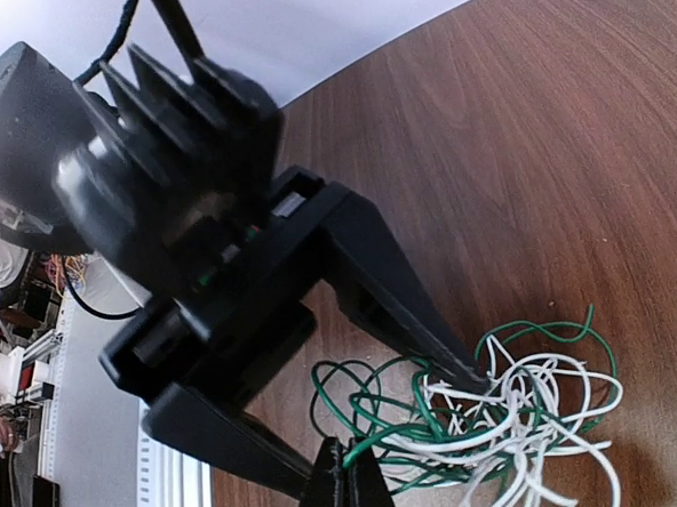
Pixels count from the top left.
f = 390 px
distance from camera to pixel column 461, row 194 (metres): 0.257
pixel column 592, row 428 depth (metres): 0.153
nearest pick (pixel column 275, row 483, pixel column 22, row 305): pixel column 275, row 483
distance camera to pixel column 404, row 46 (metres): 0.365
deeper of pixel column 470, row 336 and pixel column 70, row 506: pixel column 70, row 506
